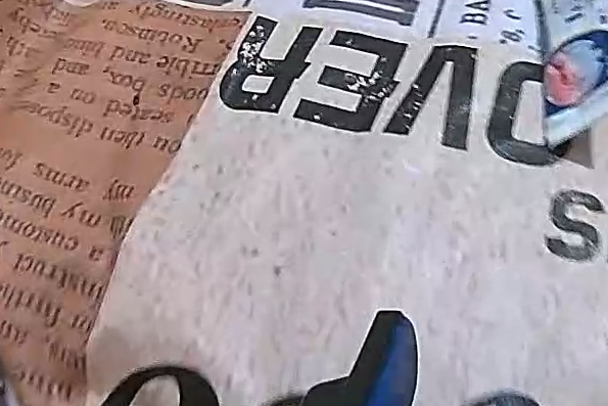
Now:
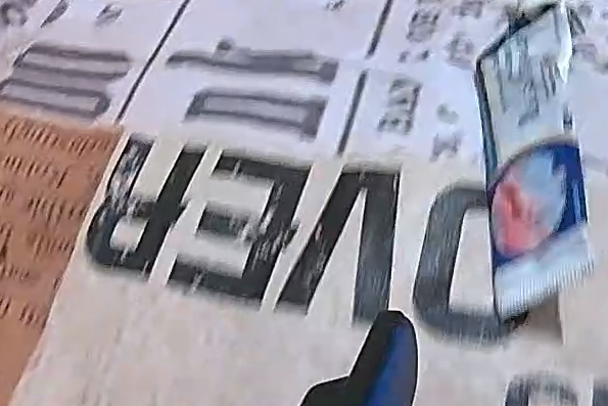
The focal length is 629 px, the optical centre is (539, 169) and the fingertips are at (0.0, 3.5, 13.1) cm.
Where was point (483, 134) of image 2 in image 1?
[539, 30]
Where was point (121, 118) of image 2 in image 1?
[247, 4]
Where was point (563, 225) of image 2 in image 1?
[599, 82]
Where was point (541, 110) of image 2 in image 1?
[583, 13]
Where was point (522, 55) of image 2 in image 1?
out of view
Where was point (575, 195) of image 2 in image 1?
out of view
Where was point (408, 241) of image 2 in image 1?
[483, 94]
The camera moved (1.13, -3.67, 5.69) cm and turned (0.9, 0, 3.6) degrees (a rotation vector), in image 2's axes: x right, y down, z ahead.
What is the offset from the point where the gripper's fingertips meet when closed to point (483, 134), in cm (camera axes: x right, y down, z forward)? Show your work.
Match in image 1: (539, 30)
Lens distortion: small
With the camera's turn undone = (539, 30) rotated by (-0.9, 0, -3.6) degrees = (531, 41)
Shift in y = 41 − 134 = -93 px
Pixels from centre = 41 − 169 = -128 px
Depth = (focal length × move down − pixels from centre × move ahead) / shift = (629 × (-3.67) − (-128) × 5.69) / (-93) = (-2308.43 − (-728.32)) / (-93) = -1580.11 / (-93) = 17.0 cm
Right of the camera = (x − centre x) × depth / focal length = (483 − 539) × 17.0 / 629 = -1.5 cm
Down from the camera = (y − centre y) × depth / focal length = (134 − 169) × 17.0 / 629 = -0.9 cm
Offset = (right, down, depth) − fingertips = (-1.5, -0.9, 17.0) − (0.0, 3.5, 13.1) = (-1.5, -4.4, 3.9) cm
If I closed now, would that point be between the fingertips? no
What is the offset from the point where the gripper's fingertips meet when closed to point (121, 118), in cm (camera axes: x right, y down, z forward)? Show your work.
Match in image 1: (247, 4)
Lens distortion: too large to triangulate
Estimated depth ≈ 15.8 cm
Right of the camera ≈ -12.6 cm
Down from the camera ≈ -1.5 cm
Offset = (right, down, depth) − fingertips = (-12.6, -1.5, 15.8) − (0.0, 3.5, 13.1) = (-12.6, -5.0, 2.7) cm
If I closed now, would that point be between the fingertips? no
